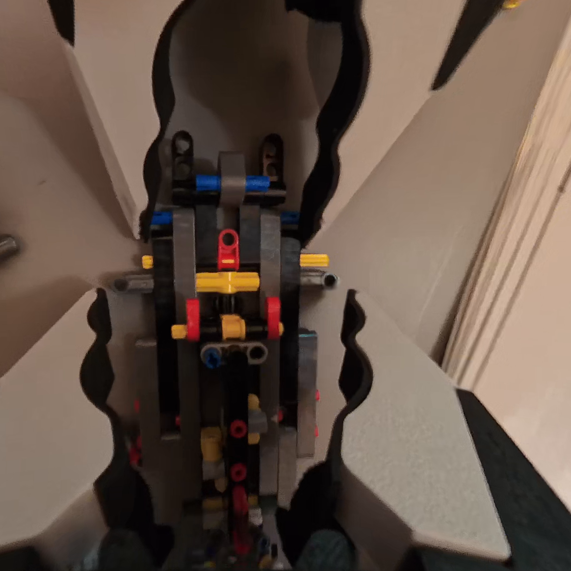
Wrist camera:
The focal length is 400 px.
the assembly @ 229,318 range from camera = 13.8 centimeters
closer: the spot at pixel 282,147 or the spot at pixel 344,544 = the spot at pixel 344,544
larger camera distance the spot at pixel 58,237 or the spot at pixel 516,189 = the spot at pixel 516,189
